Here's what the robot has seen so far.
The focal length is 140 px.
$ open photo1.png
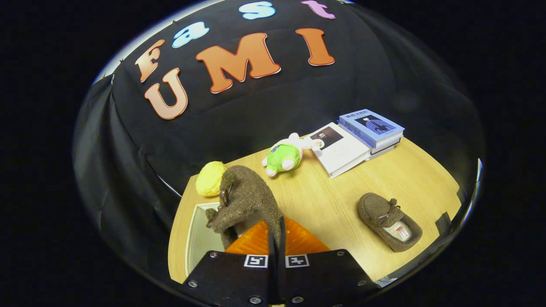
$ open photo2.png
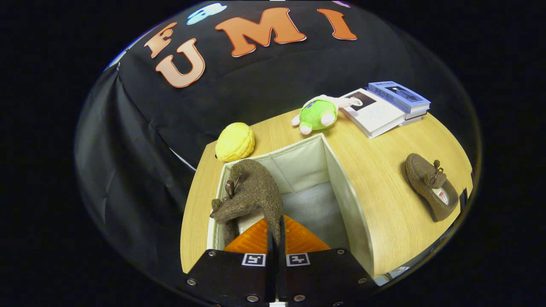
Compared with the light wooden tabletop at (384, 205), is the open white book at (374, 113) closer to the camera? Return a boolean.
False
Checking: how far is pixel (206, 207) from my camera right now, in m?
0.410 m.
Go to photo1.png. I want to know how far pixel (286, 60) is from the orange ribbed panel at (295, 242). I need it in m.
0.744 m.
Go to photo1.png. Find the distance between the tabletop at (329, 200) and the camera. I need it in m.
0.360 m.
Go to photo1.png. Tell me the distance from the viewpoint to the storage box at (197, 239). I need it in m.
0.216 m.
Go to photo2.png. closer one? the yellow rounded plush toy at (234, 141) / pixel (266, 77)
The yellow rounded plush toy at (234, 141).
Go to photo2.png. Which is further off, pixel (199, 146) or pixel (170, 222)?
Pixel (199, 146).
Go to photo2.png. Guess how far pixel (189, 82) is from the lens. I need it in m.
0.502 m.
